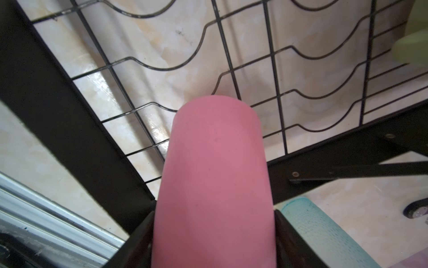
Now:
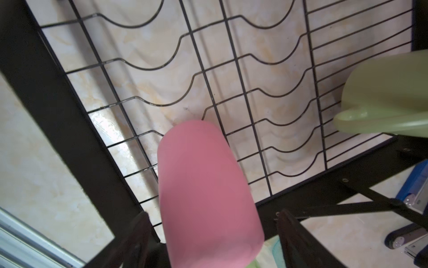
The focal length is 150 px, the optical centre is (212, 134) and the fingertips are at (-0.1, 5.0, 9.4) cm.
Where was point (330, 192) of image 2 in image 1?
[366, 150]
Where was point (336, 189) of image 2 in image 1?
[374, 147]
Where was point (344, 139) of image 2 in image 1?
[391, 86]
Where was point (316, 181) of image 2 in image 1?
[345, 139]
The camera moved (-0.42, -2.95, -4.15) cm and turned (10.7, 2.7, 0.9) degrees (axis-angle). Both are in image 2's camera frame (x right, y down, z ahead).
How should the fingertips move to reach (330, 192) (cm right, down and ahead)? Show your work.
In image 1: (366, 150)
Lens distortion: small
Corrected for the turn = (366, 150) rotated by (-10.7, -2.7, -0.9) degrees = (358, 175)
Disparity in x = 358 - 330 = 28 px
Pixels from centre = 358 - 212 = 146 px
Depth = (focal length × move right - pixels from centre × move ahead) / disparity = (150 × (-0.42) - 146 × (-4.15)) / 28 = (-63 - (-605.9)) / 28 = 542.9 / 28 = 19.4 cm
Right of the camera ≈ 15.3 cm
Down from the camera ≈ 7.0 cm
Offset = (right, down, depth) - fingertips = (15.3, 7.0, 19.4) - (-0.1, 5.0, 9.4) = (15.4, 2.0, 10.0) cm
If I closed now, would that point be between the fingertips? no
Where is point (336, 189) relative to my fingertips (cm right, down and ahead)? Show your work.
In image 1: (374, 147)
Lens distortion: small
Corrected for the turn = (374, 147) rotated by (-10.7, -2.7, -0.9) degrees = (365, 172)
Disparity in x = 365 - 336 = 29 px
Pixels from centre = 365 - 212 = 153 px
Depth = (focal length × move right - pixels from centre × move ahead) / disparity = (150 × (-0.42) - 153 × (-4.15)) / 29 = (-63 - (-634.95)) / 29 = 571.95 / 29 = 19.7 cm
Right of the camera ≈ 16.3 cm
Down from the camera ≈ 6.8 cm
Offset = (right, down, depth) - fingertips = (16.3, 6.8, 19.7) - (-0.1, 5.0, 9.4) = (16.4, 1.8, 10.3) cm
If I closed now, would that point be between the fingertips? no
